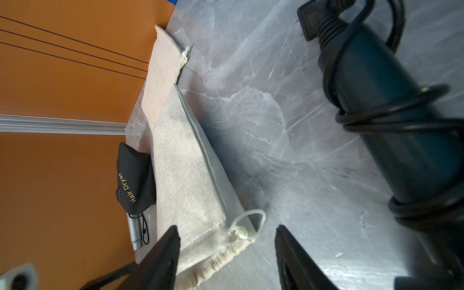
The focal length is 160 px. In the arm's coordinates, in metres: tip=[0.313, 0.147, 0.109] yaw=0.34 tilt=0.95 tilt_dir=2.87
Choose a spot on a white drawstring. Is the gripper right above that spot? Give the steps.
White drawstring: at (235, 228)
Spot straight below the gripper: (302, 199)
Offset right in the picture ≈ -0.037 m
Offset up in the picture ≈ -0.023 m
Picture right, in the arm's axes = (cos(yaw), sin(yaw)) = (cos(0.34), sin(0.34)) = (0.943, 0.333)
Picture up, in the arm's axes = (-sin(yaw), cos(yaw)) = (-0.333, 0.943)
Move = offset right × picture right + offset up × picture up = -0.037 × (0.943, 0.333) + (-0.023) × (-0.333, 0.943) = (-0.027, -0.034) m
New position = tip + move = (0.313, 0.147) + (-0.027, -0.034) = (0.286, 0.113) m
Length of the move = √((-0.027)² + (-0.034)²) = 0.043 m
Lined up (within 0.02 m)? 0.043 ≥ 0.02, so no
